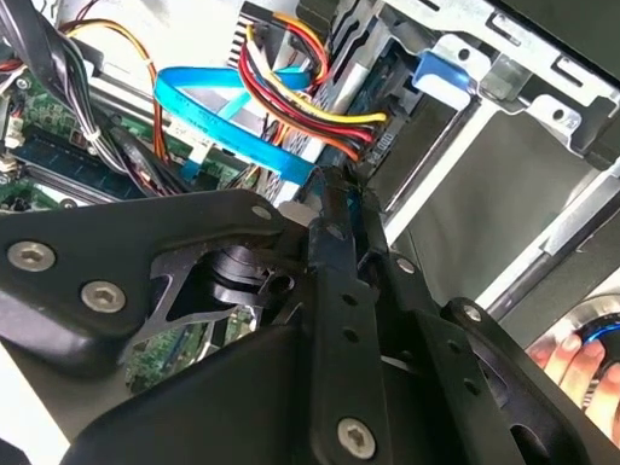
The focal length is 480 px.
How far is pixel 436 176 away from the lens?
0.160 meters

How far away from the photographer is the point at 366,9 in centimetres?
19.0

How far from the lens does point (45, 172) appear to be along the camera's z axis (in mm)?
283

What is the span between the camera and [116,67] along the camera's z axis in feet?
0.932

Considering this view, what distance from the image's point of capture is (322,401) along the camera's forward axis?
0.065 metres

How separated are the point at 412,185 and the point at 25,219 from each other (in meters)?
0.120

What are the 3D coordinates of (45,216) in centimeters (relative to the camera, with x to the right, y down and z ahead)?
(-4.3, -0.3, 7.7)

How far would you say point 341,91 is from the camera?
151mm

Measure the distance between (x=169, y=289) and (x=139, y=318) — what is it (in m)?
0.024

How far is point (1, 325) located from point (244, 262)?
1.99 inches

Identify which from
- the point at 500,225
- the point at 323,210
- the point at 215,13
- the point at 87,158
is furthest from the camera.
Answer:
the point at 87,158

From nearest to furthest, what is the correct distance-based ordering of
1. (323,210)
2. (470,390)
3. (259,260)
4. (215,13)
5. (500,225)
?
(470,390)
(259,260)
(323,210)
(500,225)
(215,13)

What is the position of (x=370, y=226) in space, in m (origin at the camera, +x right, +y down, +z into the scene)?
(0.017, -0.002, 0.139)

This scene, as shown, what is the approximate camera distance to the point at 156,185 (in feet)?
0.840

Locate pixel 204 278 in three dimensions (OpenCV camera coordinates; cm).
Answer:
(-2.3, 1.0, 10.7)

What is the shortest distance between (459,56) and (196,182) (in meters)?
0.191

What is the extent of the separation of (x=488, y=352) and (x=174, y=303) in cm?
7.1

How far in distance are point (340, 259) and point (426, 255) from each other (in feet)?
0.558

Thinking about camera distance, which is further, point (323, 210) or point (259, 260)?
point (323, 210)

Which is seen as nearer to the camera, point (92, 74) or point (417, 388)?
point (417, 388)

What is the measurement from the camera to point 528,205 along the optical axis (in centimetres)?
20.2

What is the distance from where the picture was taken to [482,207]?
0.236m
